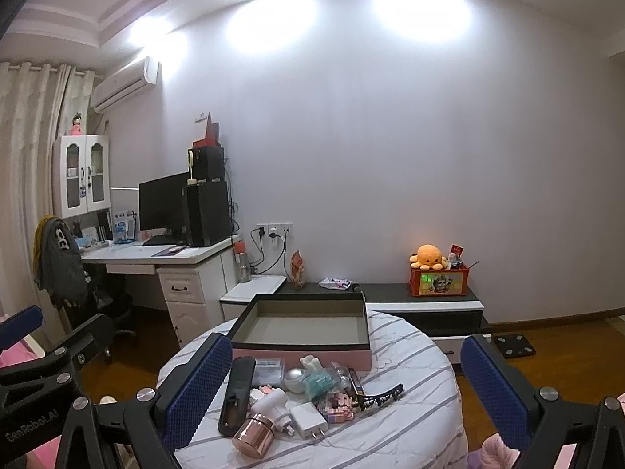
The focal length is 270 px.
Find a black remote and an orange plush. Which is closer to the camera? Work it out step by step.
Black remote: at (235, 408), depth ≈ 34.8 cm
Orange plush: at (427, 258), depth ≈ 147.3 cm
Compare the depths: 34.8 < 147.3
Closer to the camera: black remote
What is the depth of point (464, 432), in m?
0.344
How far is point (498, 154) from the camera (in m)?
1.456
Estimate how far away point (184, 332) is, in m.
1.384
